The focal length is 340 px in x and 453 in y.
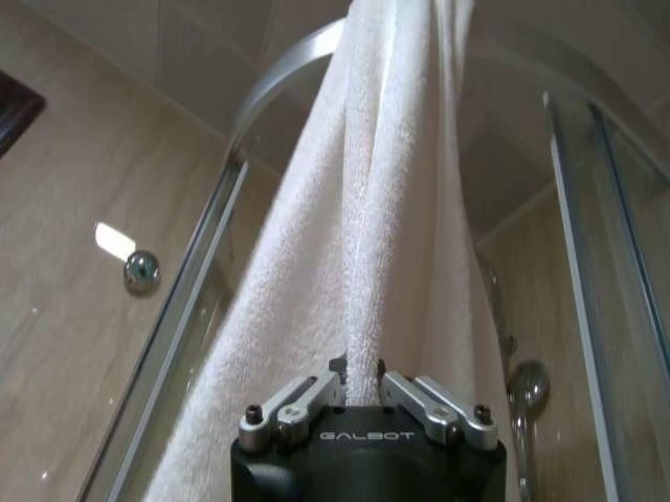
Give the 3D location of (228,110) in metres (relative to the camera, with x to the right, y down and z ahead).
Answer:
(-0.367, -0.359, 1.115)

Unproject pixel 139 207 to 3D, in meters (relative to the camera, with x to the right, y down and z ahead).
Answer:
(-0.595, -0.108, 1.004)

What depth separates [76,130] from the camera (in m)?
1.001

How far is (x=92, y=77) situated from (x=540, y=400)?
4.847 ft

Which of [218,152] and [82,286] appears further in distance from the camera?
[218,152]

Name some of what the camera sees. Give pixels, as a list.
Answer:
- towel [366, 209]

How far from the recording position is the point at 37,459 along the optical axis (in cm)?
72.4

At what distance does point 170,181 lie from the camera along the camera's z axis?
3.512 feet

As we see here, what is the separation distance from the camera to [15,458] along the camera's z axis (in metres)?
0.711

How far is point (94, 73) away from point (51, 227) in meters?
0.433

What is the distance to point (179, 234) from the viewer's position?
1.026 meters

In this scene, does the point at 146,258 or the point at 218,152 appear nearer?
the point at 146,258

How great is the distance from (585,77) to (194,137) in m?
1.091

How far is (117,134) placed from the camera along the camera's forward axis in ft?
3.446

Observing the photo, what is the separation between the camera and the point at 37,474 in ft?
2.350

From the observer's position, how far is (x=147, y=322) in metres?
0.909

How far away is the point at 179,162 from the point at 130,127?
16.7 centimetres
